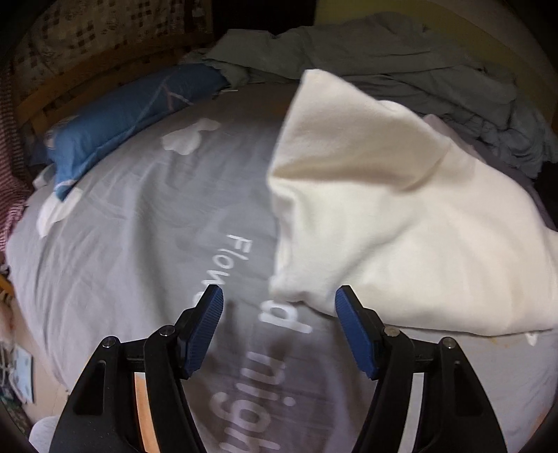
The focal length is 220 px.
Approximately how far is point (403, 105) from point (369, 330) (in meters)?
0.71

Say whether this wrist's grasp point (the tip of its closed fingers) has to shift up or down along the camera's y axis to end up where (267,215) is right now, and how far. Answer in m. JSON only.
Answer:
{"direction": "up", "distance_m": 0.051}

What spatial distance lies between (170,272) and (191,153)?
19.3cm

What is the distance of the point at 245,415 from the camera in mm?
96

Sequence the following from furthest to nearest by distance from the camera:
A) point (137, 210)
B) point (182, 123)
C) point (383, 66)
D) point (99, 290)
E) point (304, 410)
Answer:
point (383, 66)
point (182, 123)
point (137, 210)
point (99, 290)
point (304, 410)

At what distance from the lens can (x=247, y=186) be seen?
9.10 inches

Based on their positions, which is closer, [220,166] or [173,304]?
[173,304]

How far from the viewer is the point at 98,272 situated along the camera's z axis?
15.1cm

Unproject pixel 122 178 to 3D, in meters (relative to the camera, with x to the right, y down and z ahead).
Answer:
(-0.222, -0.078, 0.241)

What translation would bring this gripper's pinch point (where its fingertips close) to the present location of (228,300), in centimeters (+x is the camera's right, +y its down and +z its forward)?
(-3.5, 1.5, 1.7)

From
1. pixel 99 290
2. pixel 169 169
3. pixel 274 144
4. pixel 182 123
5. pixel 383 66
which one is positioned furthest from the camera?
pixel 383 66

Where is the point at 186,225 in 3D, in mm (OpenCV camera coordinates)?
(-88, -7, 192)

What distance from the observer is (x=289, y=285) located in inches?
5.21

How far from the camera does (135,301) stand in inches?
5.48

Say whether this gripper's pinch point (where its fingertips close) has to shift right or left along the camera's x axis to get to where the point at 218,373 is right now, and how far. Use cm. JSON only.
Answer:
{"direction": "left", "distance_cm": 3.8}

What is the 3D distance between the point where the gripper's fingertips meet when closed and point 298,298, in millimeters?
18

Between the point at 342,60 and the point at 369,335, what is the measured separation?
713mm

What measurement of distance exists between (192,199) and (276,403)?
0.670ft

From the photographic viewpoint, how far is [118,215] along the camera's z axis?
0.20 m

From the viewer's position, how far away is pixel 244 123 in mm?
350

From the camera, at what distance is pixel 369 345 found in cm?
6.7

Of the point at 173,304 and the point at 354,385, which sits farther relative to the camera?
the point at 173,304

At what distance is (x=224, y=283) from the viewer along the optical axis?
0.15 meters

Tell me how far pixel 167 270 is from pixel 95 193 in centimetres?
20.2

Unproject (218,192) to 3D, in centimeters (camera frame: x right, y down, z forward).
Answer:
(-6.4, -4.3, 22.4)

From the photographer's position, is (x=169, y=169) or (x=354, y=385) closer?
(x=354, y=385)

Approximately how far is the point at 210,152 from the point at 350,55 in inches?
21.79
